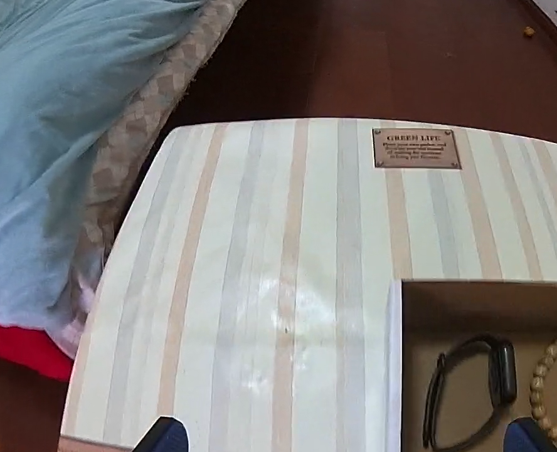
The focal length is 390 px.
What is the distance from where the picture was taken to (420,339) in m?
0.221

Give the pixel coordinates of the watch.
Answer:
[469, 394]

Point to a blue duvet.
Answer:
(27, 133)

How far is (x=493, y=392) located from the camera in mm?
182

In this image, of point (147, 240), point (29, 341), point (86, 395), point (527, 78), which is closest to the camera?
point (86, 395)

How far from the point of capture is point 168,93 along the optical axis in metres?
0.512

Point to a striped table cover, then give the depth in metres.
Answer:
[278,270], 0.276 metres

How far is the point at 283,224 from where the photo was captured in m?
0.298

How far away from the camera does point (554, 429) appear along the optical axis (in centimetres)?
16.4

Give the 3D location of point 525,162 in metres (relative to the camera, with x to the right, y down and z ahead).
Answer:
(0.216, -0.069, 0.294)

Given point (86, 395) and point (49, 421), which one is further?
point (49, 421)

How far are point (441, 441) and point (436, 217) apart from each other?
0.537 ft

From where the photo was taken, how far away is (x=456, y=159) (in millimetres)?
306

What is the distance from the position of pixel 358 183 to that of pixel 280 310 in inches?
4.84

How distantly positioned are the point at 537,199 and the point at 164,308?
312mm

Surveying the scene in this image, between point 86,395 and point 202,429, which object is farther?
point 86,395

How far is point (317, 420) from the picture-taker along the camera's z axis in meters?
0.209

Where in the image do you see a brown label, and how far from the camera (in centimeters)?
(418,149), 31.9 centimeters

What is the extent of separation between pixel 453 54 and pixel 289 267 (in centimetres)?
126.5

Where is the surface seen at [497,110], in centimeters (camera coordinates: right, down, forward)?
(62.4, -37.8, 98.3)

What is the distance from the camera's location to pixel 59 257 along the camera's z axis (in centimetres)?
31.5
